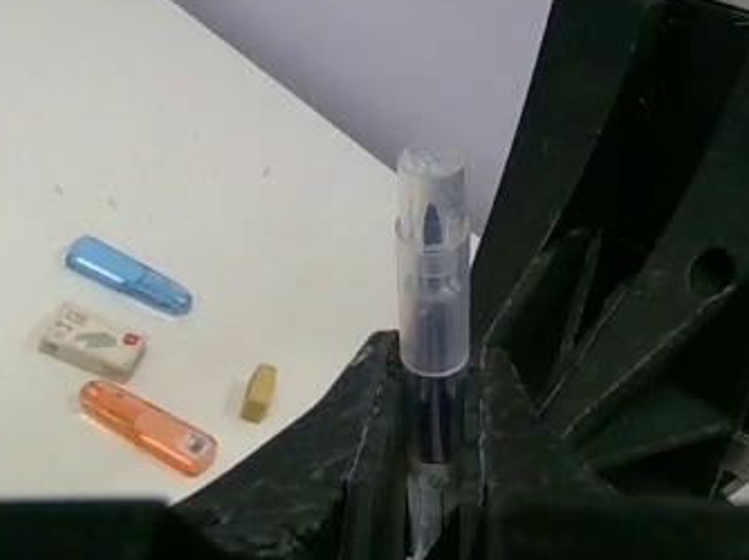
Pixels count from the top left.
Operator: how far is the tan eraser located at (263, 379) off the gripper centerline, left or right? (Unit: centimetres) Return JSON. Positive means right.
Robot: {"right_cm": -13.3}
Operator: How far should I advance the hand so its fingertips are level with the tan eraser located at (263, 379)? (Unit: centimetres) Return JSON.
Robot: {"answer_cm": 22.0}
